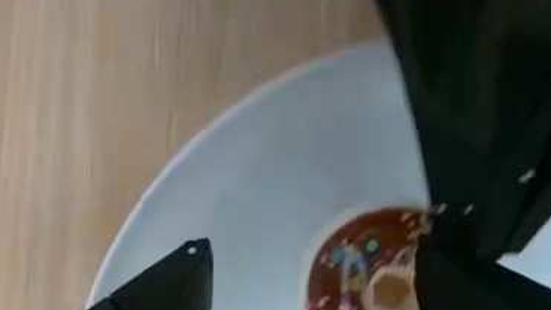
Please determine how far apart point 235,42 and point 100,114 are. I need it in centimetres. Reply in plain English.
Answer: 4.3 centimetres
is point 130,40 closer than 30 centimetres to the camera
Answer: Yes.
How far do you reckon point 254,169 is from point 342,96? I need it in centimetres. Reply in plain English.
Answer: Close to 2.9 centimetres.
What's the as-the-crow-flies distance from point 126,18 to point 415,105? I need it in centimetres. Reply in plain English.
Answer: About 8.6 centimetres apart.
What's the z-distance of point 126,18 from the camera? I need it in centimetres. Reply in plain English.
Answer: 13.6 centimetres from the camera.
